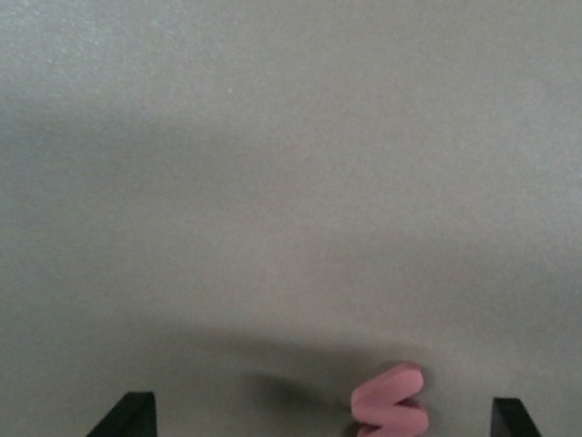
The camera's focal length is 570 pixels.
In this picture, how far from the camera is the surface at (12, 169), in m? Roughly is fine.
Approx. 0.19 m.
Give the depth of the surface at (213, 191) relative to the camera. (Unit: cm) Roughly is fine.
Approx. 19 cm.
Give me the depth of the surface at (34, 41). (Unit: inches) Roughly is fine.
Approx. 7 in.
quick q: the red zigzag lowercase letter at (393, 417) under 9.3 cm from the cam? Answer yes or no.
No.
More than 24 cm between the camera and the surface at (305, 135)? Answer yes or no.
No.
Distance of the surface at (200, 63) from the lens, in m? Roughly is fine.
Approx. 0.18 m.
